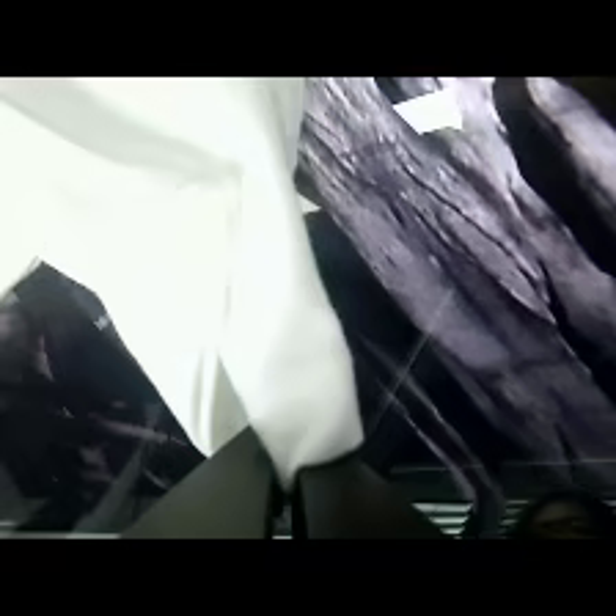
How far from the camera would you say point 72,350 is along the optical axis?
0.283m

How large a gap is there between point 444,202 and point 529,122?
0.031 meters

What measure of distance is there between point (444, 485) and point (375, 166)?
4.71 inches

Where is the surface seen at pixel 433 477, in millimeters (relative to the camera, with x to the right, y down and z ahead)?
(62, 50, 236)

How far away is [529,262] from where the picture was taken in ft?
0.604

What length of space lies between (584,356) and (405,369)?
0.056 meters

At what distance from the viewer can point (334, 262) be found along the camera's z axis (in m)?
0.214

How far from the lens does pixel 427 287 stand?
0.202 m

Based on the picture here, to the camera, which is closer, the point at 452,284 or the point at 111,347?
the point at 452,284

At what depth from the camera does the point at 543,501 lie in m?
0.218

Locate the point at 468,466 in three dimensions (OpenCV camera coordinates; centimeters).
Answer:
(7.2, 4.4, 22.6)

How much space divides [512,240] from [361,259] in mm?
48

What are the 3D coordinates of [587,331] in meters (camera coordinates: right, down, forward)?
(0.093, -0.003, 0.185)

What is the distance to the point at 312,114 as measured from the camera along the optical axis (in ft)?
0.636

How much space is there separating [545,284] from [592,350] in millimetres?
24

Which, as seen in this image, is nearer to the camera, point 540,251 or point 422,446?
point 540,251

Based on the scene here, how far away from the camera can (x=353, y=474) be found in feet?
0.397

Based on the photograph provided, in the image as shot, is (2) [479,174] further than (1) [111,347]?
No

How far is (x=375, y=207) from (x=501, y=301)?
0.048 m

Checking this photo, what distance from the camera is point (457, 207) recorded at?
18.7 cm

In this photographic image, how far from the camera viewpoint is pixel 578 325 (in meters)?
0.186
